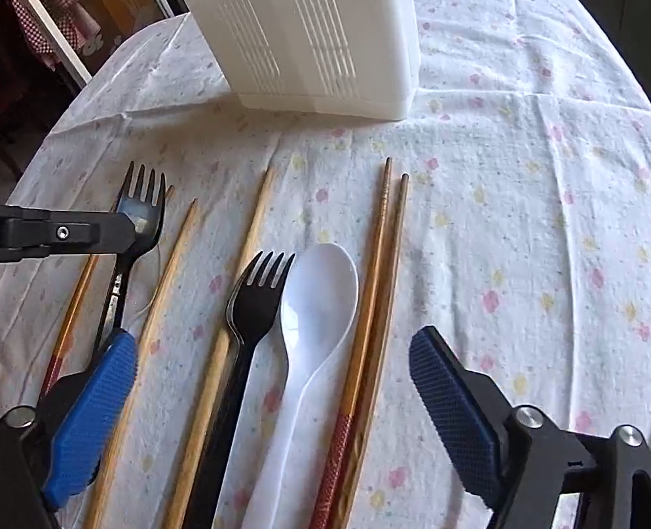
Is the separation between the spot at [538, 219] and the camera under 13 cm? Nope
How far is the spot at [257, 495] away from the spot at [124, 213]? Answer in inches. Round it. As the crow flies, the spot at [257, 495] to the spot at [124, 213] is 6 in.
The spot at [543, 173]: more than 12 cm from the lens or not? Yep
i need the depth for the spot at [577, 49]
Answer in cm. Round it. The spot at [577, 49] has a depth from the camera of 25 cm.
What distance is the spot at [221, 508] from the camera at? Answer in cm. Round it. The spot at [221, 508] sits 16 cm from the camera.
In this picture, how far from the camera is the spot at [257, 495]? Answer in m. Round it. The camera sees the spot at [257, 495] at a depth of 0.16 m.
